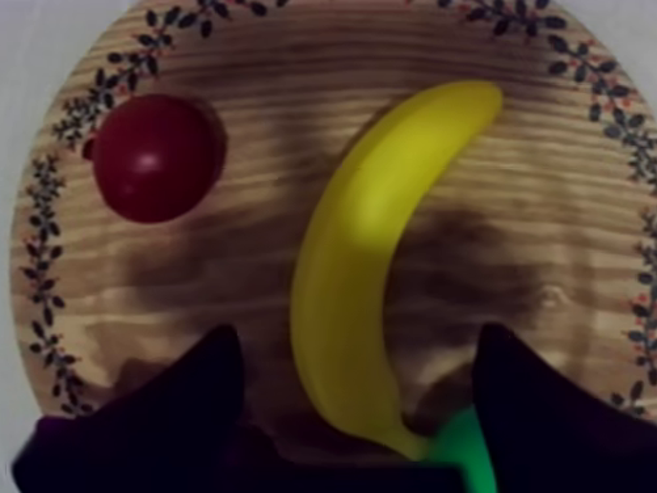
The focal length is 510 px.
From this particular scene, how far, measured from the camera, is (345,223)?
16.1 cm

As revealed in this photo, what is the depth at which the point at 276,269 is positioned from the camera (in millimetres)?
201

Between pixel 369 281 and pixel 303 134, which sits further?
pixel 303 134

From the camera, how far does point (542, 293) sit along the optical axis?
189 mm

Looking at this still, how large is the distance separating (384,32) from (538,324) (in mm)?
130

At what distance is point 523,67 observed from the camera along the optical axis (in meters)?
0.17

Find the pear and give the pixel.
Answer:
(460,451)

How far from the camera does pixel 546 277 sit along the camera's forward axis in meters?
0.19

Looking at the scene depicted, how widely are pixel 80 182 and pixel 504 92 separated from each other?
178 millimetres

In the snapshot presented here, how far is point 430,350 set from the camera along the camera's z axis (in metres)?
0.20

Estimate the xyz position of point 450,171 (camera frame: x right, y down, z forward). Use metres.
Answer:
(0.046, -0.029, 0.189)

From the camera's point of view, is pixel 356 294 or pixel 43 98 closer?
pixel 356 294

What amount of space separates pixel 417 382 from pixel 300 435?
0.183 feet

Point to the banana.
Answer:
(356, 262)

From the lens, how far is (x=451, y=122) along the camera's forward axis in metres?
0.16

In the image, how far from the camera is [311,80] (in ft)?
0.62

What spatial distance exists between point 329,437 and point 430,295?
0.07 m

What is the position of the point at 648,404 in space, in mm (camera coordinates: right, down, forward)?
(138, 70, 183)

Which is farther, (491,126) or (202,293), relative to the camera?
(202,293)
